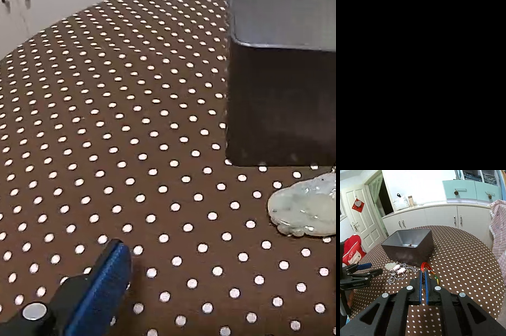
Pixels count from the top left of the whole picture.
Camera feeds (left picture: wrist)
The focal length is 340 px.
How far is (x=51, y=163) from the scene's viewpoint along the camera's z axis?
175mm

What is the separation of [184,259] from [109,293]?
0.044m

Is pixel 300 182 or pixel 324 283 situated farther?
pixel 300 182

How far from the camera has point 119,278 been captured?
107mm

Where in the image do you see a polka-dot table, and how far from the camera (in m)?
(69,122), 0.194 m

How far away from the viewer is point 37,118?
200mm

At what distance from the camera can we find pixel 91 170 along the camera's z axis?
170 millimetres

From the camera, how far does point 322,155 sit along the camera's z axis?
0.494 feet

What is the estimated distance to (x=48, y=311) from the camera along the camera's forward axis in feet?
0.254

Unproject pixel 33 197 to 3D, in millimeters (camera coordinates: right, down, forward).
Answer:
(-68, 15, 162)

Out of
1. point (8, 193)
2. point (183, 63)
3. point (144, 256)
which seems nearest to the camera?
point (144, 256)

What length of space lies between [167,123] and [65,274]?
0.315 feet

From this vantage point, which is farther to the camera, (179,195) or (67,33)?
(67,33)

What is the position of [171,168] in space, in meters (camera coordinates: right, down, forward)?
(0.002, 0.000, 0.165)

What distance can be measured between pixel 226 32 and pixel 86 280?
21.3 cm

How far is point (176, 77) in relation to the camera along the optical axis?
0.211 meters

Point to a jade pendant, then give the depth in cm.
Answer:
[314,210], 13.3 cm

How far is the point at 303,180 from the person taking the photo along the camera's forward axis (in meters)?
0.142

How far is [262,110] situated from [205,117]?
55 mm
